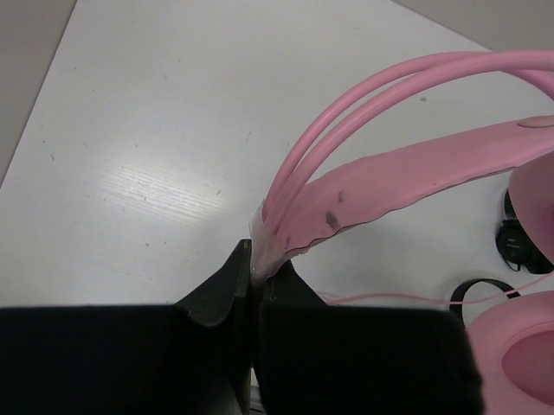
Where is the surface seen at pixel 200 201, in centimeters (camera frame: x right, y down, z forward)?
(-11.8, -1.4, 52.4)

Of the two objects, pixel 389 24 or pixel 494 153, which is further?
pixel 389 24

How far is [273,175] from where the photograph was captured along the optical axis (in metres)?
0.547

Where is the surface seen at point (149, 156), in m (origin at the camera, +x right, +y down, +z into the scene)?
(-0.192, -0.082, 0.511)

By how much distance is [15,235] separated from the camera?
47.3 cm

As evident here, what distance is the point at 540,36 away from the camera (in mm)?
566

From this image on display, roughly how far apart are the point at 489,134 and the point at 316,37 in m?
0.532

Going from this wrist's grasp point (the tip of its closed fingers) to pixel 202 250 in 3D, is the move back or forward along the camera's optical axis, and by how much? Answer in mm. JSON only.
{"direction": "forward", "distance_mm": 374}

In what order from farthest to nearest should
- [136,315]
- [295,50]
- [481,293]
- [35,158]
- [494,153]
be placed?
[481,293], [295,50], [35,158], [494,153], [136,315]

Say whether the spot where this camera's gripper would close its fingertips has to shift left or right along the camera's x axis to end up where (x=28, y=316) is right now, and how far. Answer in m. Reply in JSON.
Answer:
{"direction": "left", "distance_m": 0.019}

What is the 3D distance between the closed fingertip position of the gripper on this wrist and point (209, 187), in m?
0.394

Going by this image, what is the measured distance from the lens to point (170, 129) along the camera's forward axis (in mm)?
518

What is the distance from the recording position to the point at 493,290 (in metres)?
0.622

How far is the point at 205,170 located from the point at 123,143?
12.6cm

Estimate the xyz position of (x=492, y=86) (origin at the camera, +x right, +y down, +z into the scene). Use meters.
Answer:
(0.405, -0.232, 0.630)

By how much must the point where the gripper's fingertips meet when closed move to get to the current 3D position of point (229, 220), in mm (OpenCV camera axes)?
(-68, -1, 383)

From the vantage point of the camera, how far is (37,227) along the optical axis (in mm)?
479

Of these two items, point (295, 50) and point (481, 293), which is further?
point (481, 293)

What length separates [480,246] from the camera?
618 millimetres

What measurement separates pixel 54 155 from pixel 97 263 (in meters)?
0.168

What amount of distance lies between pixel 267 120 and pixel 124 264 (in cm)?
31.3

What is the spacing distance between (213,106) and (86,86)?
0.186 m

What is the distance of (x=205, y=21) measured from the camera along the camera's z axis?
53.2 centimetres

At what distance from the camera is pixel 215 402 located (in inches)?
2.65

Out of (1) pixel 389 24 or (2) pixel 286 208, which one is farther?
(1) pixel 389 24

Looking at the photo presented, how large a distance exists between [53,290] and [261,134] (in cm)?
38.5

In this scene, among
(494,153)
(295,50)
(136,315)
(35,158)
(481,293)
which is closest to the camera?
(136,315)
